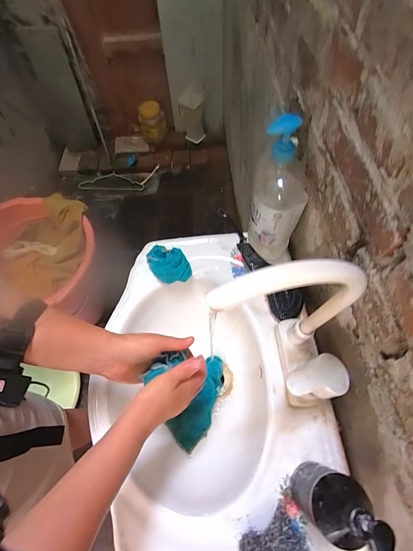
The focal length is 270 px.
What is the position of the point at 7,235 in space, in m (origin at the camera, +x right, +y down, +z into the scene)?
(-0.786, -0.157, 1.070)

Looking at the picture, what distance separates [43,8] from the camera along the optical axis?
1.392m

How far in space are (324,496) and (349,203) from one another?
358mm

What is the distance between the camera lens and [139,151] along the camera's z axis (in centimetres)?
182.7

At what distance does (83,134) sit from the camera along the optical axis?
6.000 feet

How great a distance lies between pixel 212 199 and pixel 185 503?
1.446 m

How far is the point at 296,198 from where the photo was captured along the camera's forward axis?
0.459 m

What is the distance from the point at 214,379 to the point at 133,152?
1.726 m

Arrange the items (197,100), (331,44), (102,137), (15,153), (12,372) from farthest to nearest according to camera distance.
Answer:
(102,137) → (197,100) → (15,153) → (331,44) → (12,372)

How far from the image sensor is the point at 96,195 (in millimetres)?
1782

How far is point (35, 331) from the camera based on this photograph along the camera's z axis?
299 millimetres

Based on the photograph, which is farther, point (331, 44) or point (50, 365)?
point (331, 44)

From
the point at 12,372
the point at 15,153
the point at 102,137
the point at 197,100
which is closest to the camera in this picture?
the point at 12,372

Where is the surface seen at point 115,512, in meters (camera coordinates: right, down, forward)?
(-0.137, 0.357, 0.408)

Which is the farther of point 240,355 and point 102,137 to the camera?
point 102,137

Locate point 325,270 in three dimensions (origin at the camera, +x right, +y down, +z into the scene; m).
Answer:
(0.101, -0.004, 0.229)

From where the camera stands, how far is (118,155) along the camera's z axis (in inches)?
68.68

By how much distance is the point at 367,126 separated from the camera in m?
0.309

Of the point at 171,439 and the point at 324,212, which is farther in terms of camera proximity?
the point at 171,439

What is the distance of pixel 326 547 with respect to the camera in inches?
14.86

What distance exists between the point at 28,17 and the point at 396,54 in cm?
199.4

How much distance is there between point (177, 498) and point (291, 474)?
18.3 centimetres

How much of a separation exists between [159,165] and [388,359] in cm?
178.3
